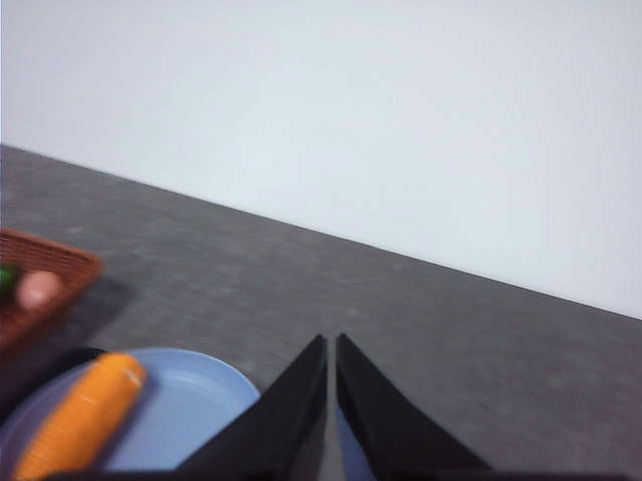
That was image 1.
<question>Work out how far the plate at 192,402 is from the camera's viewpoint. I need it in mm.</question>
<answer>About 418 mm from the camera.</answer>
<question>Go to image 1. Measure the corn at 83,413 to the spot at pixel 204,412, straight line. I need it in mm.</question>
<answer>Somewhere around 102 mm.</answer>
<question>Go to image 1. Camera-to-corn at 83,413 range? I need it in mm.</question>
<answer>Maybe 343 mm.</answer>
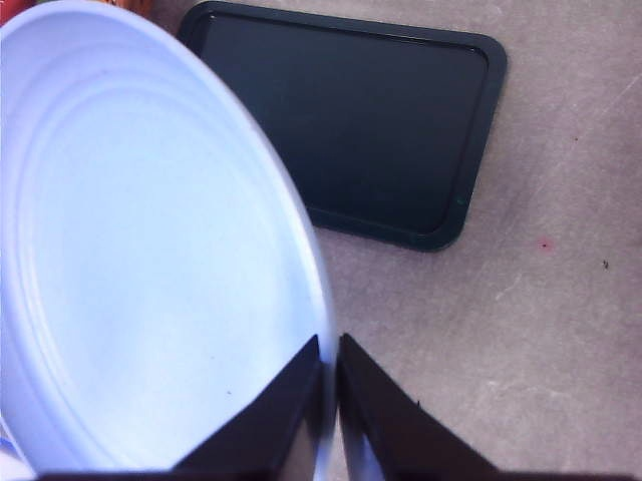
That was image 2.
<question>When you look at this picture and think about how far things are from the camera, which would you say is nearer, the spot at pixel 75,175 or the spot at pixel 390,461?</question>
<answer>The nearer one is the spot at pixel 390,461.</answer>
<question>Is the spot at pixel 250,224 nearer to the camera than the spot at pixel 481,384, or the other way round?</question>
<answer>Closer: the spot at pixel 250,224</answer>
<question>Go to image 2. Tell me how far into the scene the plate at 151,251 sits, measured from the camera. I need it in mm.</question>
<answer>Its depth is about 153 mm.</answer>
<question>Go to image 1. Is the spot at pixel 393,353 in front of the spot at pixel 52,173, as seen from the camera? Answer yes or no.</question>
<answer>yes</answer>
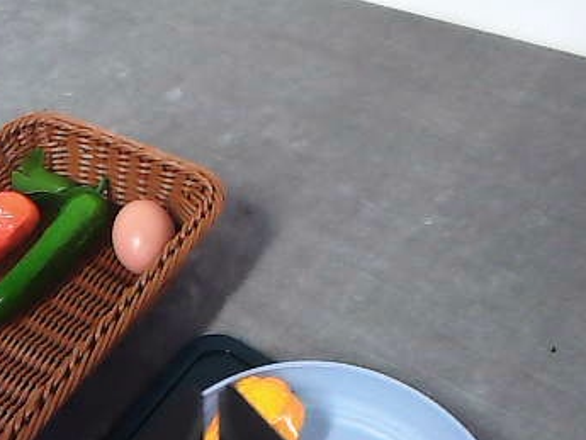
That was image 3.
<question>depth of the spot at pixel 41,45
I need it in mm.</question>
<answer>The spot at pixel 41,45 sits about 756 mm away.</answer>
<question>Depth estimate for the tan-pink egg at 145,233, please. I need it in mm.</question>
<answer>About 496 mm.</answer>
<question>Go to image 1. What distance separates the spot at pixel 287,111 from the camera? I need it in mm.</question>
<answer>Around 718 mm.</answer>
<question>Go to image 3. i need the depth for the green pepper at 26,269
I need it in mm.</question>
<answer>Looks like 491 mm.</answer>
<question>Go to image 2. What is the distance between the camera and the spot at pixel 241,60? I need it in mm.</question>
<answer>About 375 mm.</answer>
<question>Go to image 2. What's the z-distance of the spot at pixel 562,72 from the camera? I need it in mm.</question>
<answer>Maybe 319 mm.</answer>
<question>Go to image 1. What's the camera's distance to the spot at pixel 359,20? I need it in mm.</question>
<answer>Its depth is about 631 mm.</answer>
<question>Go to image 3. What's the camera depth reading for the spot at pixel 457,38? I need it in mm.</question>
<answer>Estimated at 717 mm.</answer>
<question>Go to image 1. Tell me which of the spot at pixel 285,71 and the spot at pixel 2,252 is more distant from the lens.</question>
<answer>The spot at pixel 285,71, by depth.</answer>
